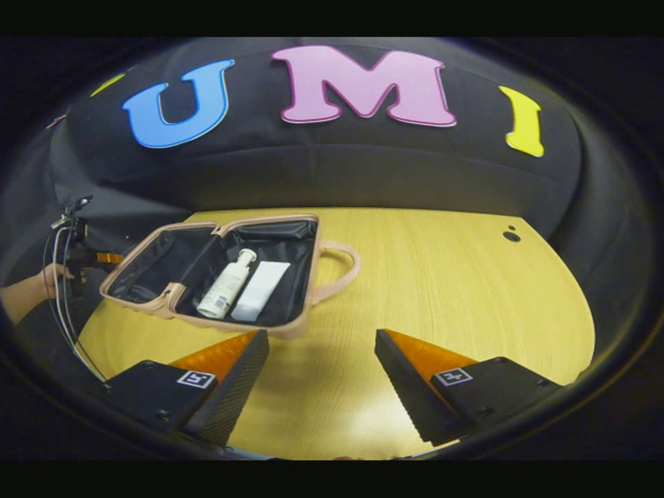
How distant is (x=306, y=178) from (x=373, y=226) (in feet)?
0.70

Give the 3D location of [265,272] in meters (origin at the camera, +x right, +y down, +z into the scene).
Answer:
(-0.122, 0.047, 0.371)

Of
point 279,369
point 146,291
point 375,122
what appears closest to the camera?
point 279,369

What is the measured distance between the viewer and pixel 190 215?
585 millimetres

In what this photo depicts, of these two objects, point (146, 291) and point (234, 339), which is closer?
point (234, 339)

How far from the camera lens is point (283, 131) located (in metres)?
0.38

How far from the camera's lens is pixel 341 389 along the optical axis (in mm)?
200

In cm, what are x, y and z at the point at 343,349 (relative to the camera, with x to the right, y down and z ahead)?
(1.8, 15.2, 25.1)

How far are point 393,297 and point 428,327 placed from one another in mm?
84

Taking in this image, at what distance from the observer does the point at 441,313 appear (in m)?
0.29

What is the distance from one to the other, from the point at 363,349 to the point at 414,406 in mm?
198

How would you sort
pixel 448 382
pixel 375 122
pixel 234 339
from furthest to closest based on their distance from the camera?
pixel 375 122 > pixel 234 339 > pixel 448 382

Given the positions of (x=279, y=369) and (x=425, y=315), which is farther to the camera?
(x=425, y=315)

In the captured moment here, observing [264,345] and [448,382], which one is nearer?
[448,382]

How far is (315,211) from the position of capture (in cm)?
57.3

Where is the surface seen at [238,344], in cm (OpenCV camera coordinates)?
(-5.9, 6.8, 11.0)

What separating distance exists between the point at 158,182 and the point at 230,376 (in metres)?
0.64

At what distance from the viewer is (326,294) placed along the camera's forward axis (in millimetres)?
297

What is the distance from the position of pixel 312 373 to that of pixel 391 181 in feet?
1.59

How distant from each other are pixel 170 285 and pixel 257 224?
24.7cm

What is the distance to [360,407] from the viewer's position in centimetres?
17.5

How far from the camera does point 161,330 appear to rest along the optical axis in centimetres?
26.1

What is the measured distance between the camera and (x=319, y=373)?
0.726 feet
